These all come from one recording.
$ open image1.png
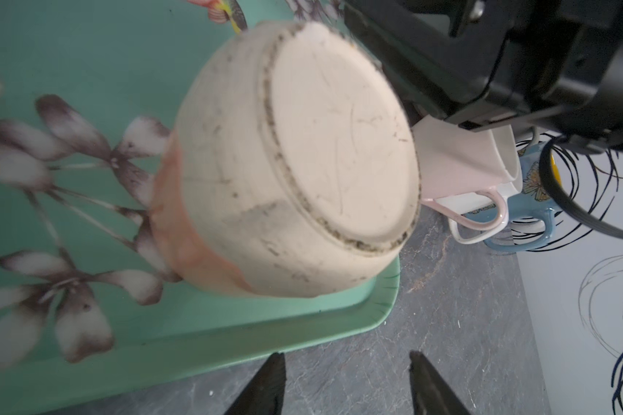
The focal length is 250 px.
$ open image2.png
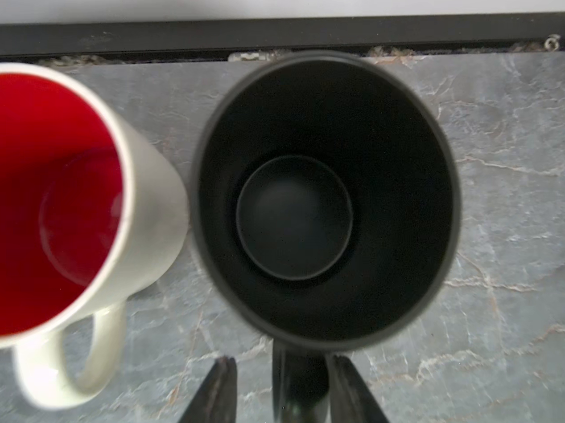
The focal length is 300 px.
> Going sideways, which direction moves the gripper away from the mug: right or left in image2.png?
right
